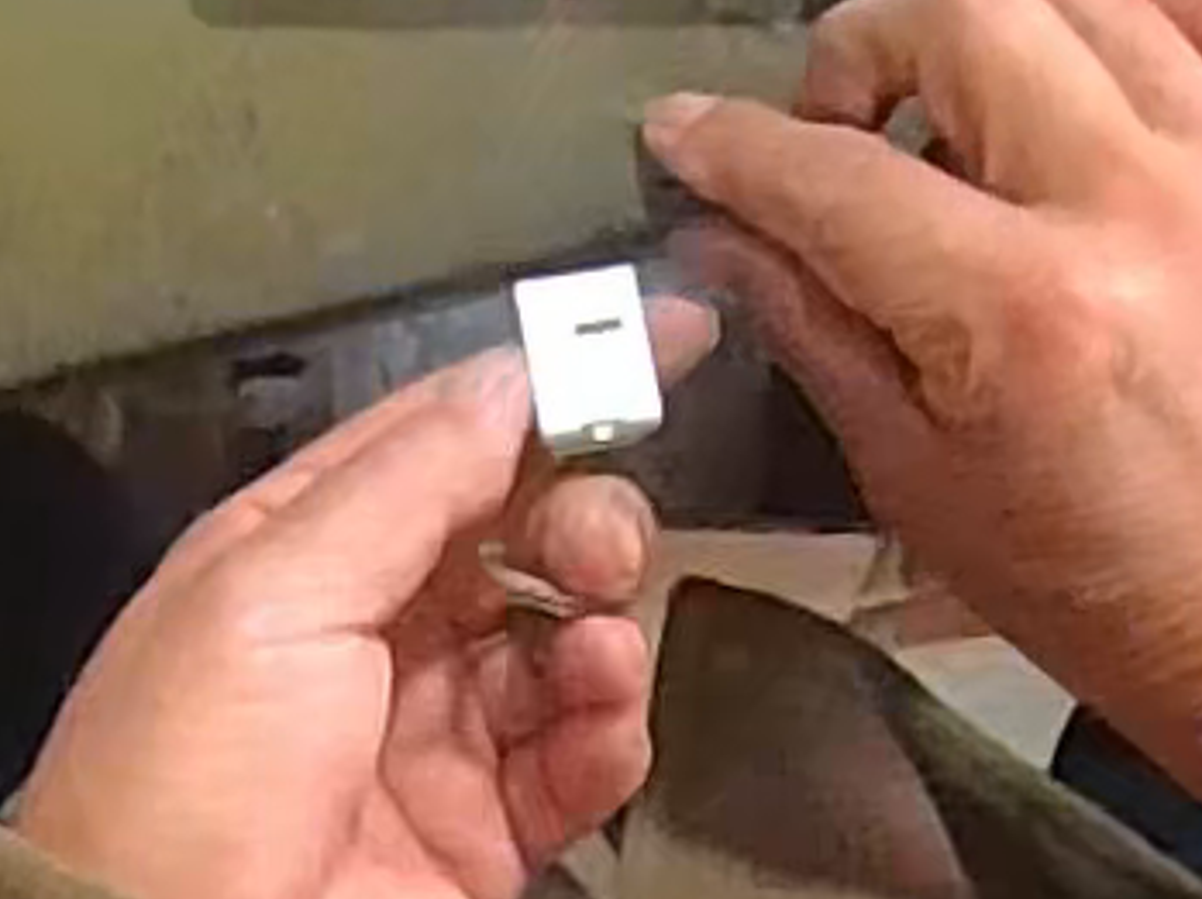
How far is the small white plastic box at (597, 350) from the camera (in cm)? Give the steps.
Endpoints: (573, 270), (605, 454)
Physical span: about 2.9 cm
Apparent span = sqrt((605 - 573)^2 + (454 - 270)^2) = 187 px
Focal length: about 2080 px
Distance from the camera = focal length * physical span / apparent span = 2080 * 2.9 / 187 = 32.3 cm
